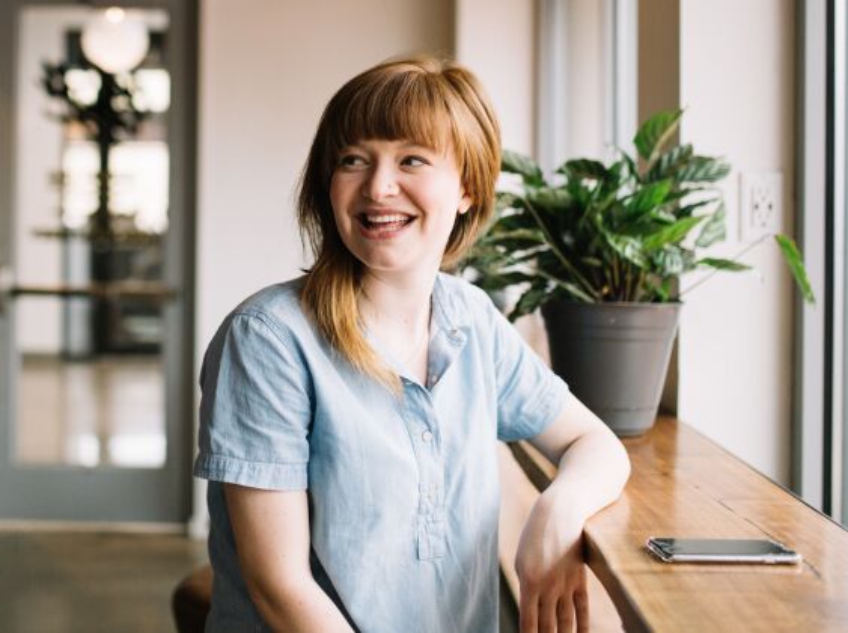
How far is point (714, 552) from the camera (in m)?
1.04
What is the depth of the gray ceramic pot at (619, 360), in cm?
165.3
